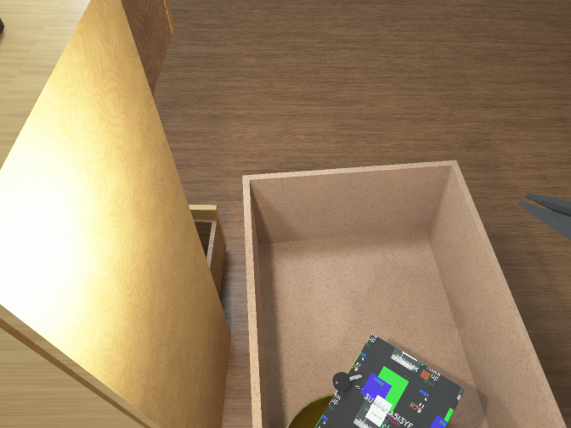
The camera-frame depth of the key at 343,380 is 0.691 m.
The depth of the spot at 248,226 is 0.743 m.
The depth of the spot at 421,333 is 0.850 m.
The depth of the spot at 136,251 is 0.366 m.
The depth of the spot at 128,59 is 0.345 m.
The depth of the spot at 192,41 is 1.421 m.
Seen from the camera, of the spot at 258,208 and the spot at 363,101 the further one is the spot at 363,101.
